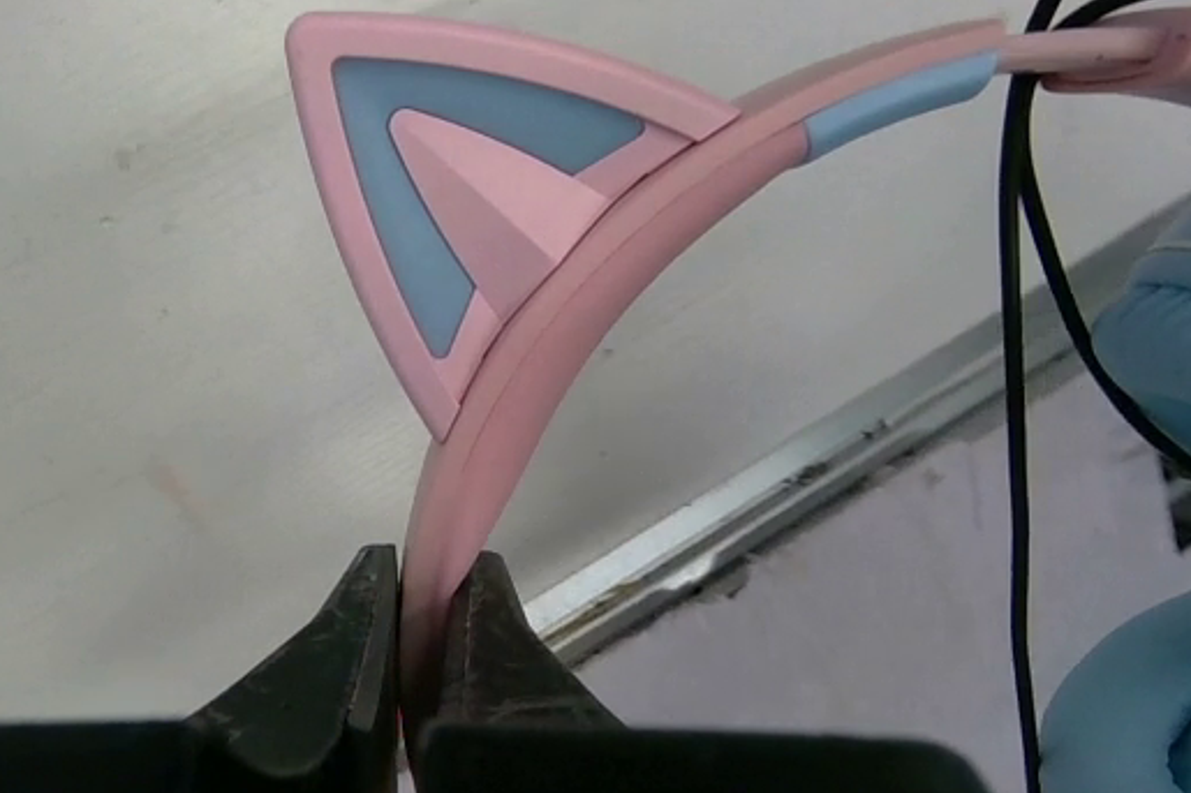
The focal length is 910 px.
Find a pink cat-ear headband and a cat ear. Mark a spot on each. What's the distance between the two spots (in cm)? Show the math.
Pink cat-ear headband: at (516, 181), depth ≈ 10.4 cm
Cat ear: at (470, 146), depth ≈ 10.3 cm
Offset across the image ≈ 0.6 cm
Depth offset = 10.4 - 10.3 = 0.1 cm
Distance = sqrt(offset across the image^2 + depth offset^2) = sqrt(0.6^2 + 0.1^2) = 0.6 cm
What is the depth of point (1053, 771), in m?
0.17
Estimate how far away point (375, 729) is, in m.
0.09
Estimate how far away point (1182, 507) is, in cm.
42.1
